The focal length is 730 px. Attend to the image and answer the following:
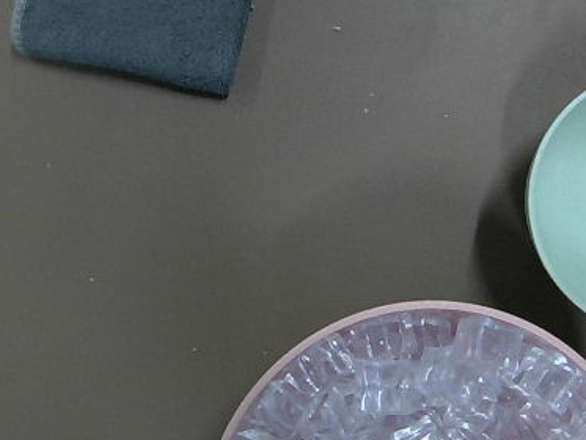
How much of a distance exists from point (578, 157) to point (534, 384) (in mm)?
136

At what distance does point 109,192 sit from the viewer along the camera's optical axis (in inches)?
16.42

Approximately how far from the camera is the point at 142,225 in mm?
417

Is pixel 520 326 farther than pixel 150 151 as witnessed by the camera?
No

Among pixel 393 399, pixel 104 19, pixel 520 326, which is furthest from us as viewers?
pixel 104 19

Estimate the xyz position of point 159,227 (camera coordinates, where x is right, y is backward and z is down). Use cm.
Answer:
(-7.5, -41.6, 0.4)

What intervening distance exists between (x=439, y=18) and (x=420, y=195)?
0.103 meters

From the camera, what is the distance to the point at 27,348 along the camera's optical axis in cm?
42.1

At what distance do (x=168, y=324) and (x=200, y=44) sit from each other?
6.18 inches

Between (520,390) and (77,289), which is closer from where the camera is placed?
(520,390)

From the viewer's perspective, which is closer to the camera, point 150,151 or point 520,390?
point 520,390

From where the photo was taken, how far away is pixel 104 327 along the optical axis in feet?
1.374

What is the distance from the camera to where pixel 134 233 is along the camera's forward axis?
1.368 ft

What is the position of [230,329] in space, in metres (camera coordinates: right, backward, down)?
(-0.035, -0.415, 0.061)

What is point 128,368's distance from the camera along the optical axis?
0.418m

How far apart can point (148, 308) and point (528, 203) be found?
215 millimetres

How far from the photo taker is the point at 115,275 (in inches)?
16.45

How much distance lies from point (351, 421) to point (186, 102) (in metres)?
0.196

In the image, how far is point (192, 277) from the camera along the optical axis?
1.364ft

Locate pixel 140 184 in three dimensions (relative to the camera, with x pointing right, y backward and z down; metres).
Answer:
(-0.085, -0.416, -0.020)

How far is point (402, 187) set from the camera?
41.0 cm

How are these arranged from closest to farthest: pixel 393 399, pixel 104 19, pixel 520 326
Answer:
pixel 520 326
pixel 393 399
pixel 104 19

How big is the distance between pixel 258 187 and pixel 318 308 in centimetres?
7.6
